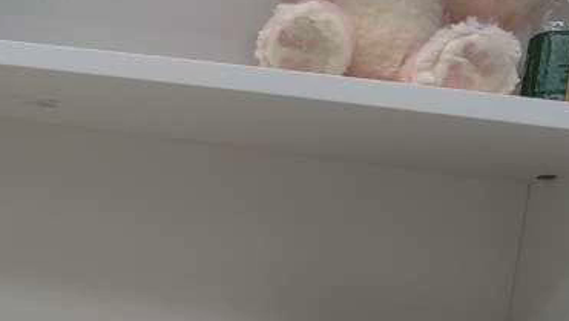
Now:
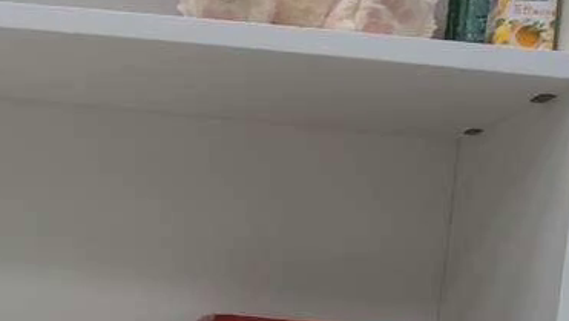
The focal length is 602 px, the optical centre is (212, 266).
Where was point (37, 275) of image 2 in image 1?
[98, 302]
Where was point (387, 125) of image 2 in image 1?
[456, 167]
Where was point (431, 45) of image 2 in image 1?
[513, 102]
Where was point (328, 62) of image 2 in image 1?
[406, 114]
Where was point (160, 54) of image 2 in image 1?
[235, 101]
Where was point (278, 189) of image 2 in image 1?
[341, 226]
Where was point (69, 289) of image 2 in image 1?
[129, 317]
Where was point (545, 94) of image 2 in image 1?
out of view
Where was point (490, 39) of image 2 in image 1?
out of view
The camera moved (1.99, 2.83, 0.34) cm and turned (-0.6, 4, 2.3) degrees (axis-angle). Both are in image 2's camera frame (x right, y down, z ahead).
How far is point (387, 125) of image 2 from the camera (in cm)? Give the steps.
In image 1: (456, 167)
Lens distortion: small
With the camera's turn undone = (456, 167) rotated by (0.6, -4, -2.3) degrees = (405, 154)
Shift in y = 154 - 125 = 29 px
Pixels from centre = 154 - 266 = -112 px
Depth = (focal length × move down - pixels from centre × move ahead) / shift = (602 × 2.83 - (-112) × 0.34) / 29 = (1703.66 - (-38.08)) / 29 = 1741.74 / 29 = 60.1 cm
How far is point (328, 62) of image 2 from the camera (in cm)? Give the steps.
In image 1: (406, 114)
Lens distortion: small
With the camera's turn undone = (406, 114) rotated by (0.6, -4, -2.3) degrees = (355, 104)
Shift in y = 104 - 62 = 42 px
Pixels from centre = 104 - 266 = -162 px
Depth = (focal length × move down - pixels from centre × move ahead) / shift = (602 × 2.83 - (-162) × 0.34) / 42 = (1703.66 - (-55.08)) / 42 = 1758.74 / 42 = 41.9 cm
